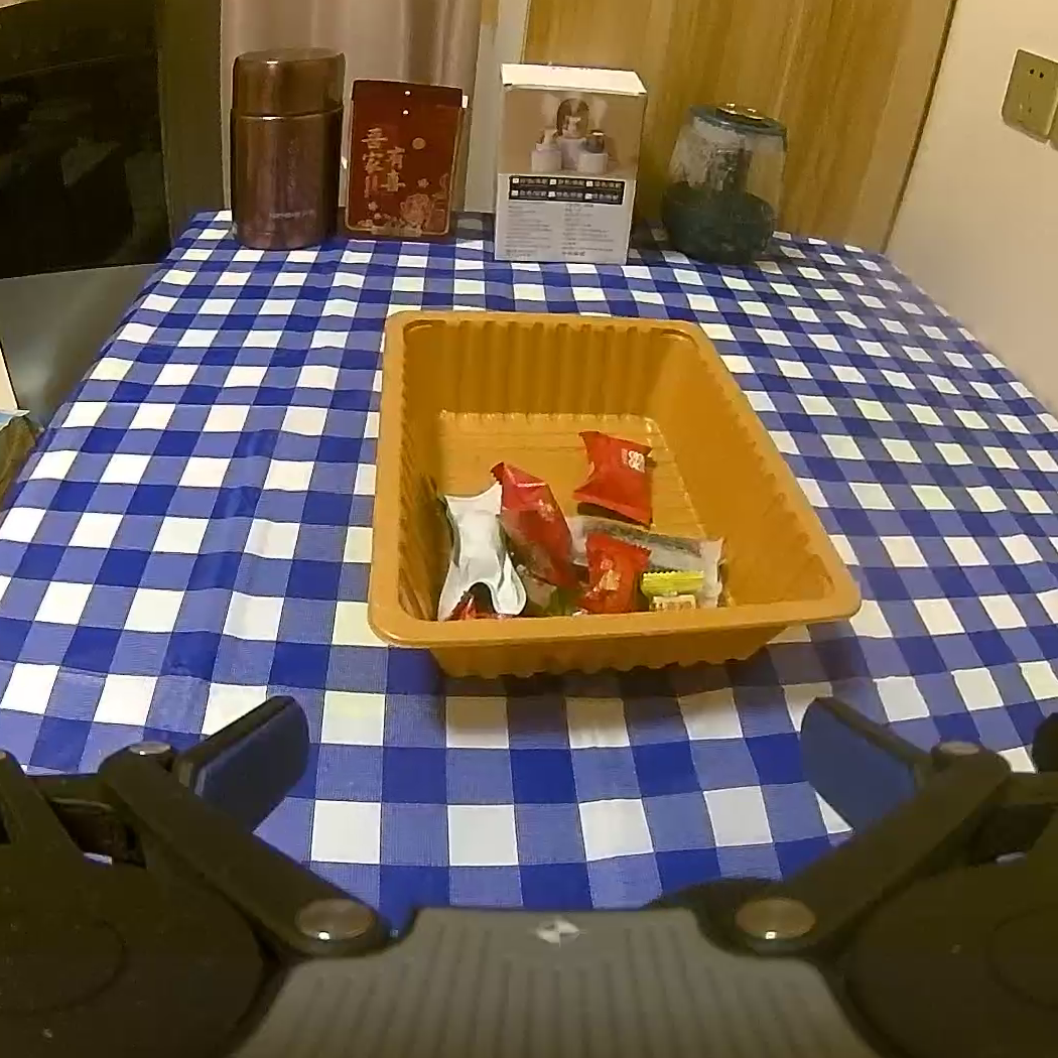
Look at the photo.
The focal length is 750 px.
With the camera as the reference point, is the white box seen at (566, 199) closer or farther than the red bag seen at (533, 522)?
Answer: farther
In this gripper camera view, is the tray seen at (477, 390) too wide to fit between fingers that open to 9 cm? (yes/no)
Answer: Yes
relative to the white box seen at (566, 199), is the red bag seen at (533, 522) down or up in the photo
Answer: down
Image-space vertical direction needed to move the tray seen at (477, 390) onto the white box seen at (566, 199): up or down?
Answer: up
